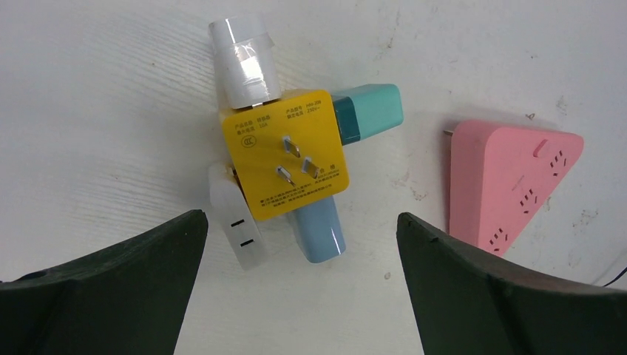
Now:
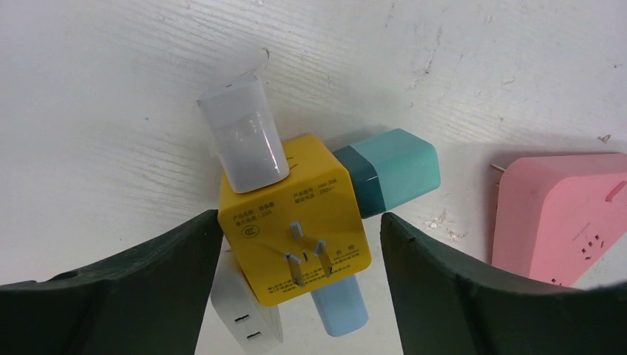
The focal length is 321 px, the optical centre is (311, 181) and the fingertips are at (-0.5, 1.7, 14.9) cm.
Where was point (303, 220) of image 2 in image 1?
[293, 135]
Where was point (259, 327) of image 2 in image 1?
[252, 234]
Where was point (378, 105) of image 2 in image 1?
[350, 71]
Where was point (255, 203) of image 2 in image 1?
[254, 114]
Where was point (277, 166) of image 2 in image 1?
[272, 88]
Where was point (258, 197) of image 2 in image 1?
[256, 110]
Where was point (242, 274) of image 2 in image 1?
[238, 184]
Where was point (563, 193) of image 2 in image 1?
[500, 141]
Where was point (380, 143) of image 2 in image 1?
[353, 90]
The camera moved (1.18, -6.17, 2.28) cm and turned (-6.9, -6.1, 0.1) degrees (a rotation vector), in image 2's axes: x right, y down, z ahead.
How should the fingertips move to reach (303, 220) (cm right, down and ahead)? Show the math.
Match in image 1: (293, 135)
Lens distortion: small
Corrected for the turn = (293, 135) rotated by (6.9, 6.1, -0.1) degrees = (327, 95)
Parallax in y = 95 − 220 = -125 px
Pixels from centre = 95 − 181 = -86 px
Depth = (focal length × move down − pixels from centre × move ahead) ÷ parallax = (321 × (-6.17) − (-86) × 2.28) ÷ (-125) = (-1980.57 − (-196.08)) ÷ (-125) = -1784.49 ÷ (-125) = 14.3 cm
Right of the camera = (x − centre x) × depth ÷ focal length = (303 − 311) × 14.3 ÷ 321 = -0.4 cm
Down from the camera = (y − centre y) × depth ÷ focal length = (220 − 181) × 14.3 ÷ 321 = 1.7 cm
Offset = (right, down, depth) − fingertips = (-0.4, 1.7, 14.3) − (-0.5, 1.7, 14.9) = (0.1, 0.0, -0.6) cm
Would the fingertips close on that exact spot? yes
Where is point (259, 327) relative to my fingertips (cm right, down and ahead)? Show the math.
Match in image 1: (252, 234)
Lens distortion: small
Corrected for the turn = (252, 234) rotated by (6.9, 6.1, -0.1) degrees = (287, 194)
Parallax in y = 194 − 327 = -133 px
Pixels from centre = 194 − 181 = 13 px
Depth = (focal length × move down − pixels from centre × move ahead) ÷ parallax = (321 × (-6.17) − 13 × 2.28) ÷ (-133) = (-1980.57 − 29.64) ÷ (-133) = -2010.21 ÷ (-133) = 15.1 cm
Right of the camera = (x − centre x) × depth ÷ focal length = (259 − 311) × 15.1 ÷ 321 = -2.4 cm
Down from the camera = (y − centre y) × depth ÷ focal length = (327 − 181) × 15.1 ÷ 321 = 6.9 cm
Offset = (right, down, depth) − fingertips = (-2.4, 6.9, 15.1) − (-0.5, 1.7, 14.9) = (-1.9, 5.2, 0.2) cm
Would the fingertips close on that exact spot? no
